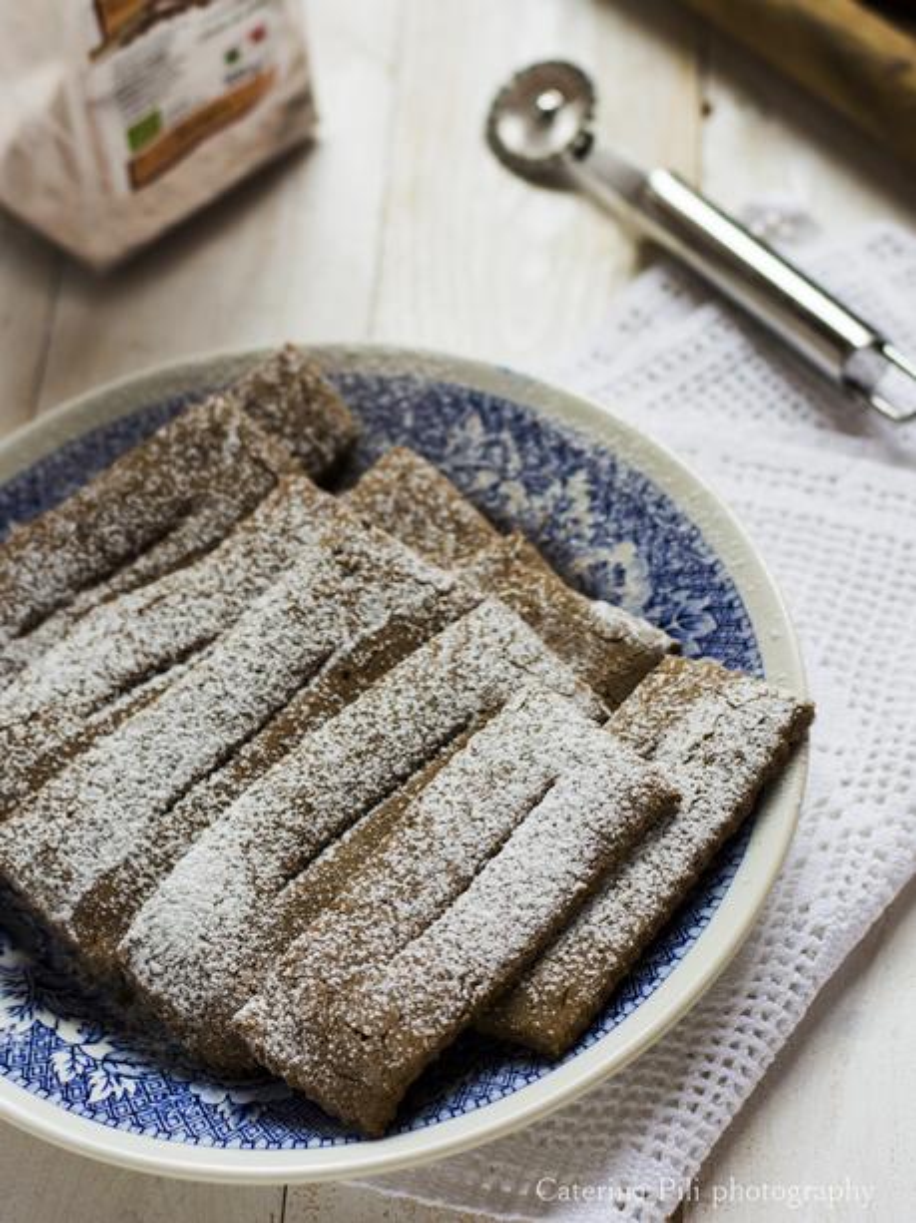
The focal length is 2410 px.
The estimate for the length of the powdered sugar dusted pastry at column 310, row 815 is 12 cm.
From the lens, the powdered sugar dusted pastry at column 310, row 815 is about 55 cm away.
